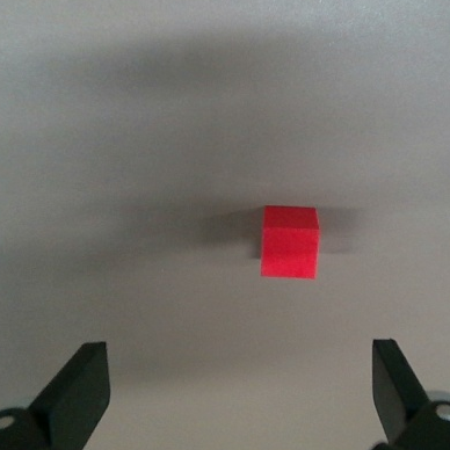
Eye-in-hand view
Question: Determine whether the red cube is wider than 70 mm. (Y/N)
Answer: N

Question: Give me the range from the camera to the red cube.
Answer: ~278 mm

